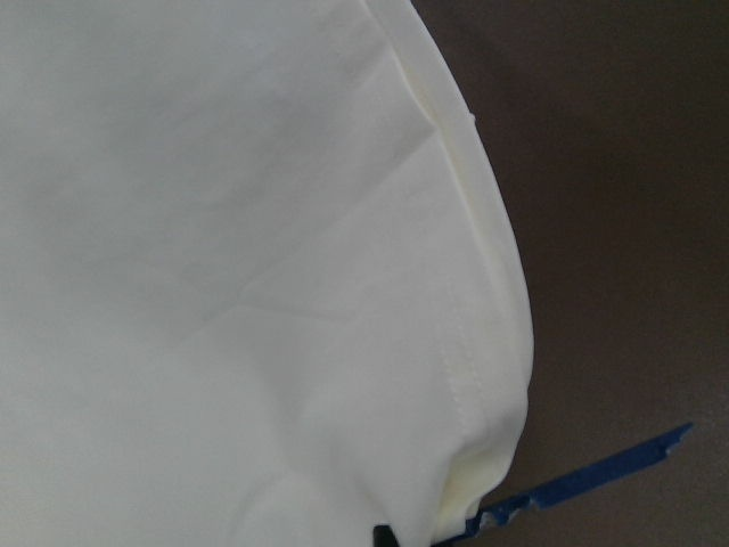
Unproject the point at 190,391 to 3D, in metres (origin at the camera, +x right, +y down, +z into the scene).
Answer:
(-0.078, 0.054, 0.236)

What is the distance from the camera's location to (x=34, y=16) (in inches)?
9.14

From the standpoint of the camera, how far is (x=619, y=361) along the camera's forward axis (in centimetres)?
21.7

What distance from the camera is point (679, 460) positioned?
0.710ft

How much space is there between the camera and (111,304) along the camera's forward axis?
241mm

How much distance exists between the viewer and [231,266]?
230mm

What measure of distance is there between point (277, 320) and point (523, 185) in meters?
0.118

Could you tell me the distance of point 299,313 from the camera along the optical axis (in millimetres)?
226

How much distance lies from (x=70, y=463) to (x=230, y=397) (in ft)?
0.270

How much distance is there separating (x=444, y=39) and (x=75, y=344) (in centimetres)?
21.2

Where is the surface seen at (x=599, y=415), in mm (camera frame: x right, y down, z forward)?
(98, 60, 220)

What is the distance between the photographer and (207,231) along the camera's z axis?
231mm

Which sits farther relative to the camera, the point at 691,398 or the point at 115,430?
the point at 115,430

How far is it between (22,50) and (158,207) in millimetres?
95

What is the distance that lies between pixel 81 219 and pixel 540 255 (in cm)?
20.4

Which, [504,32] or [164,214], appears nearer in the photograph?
[504,32]

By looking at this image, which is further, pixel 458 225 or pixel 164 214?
pixel 164 214

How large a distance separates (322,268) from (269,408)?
6.5cm

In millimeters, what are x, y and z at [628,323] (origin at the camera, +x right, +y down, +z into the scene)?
(107, 21, 216)

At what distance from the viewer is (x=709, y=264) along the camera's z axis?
20.9cm

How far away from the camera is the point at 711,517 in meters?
0.216
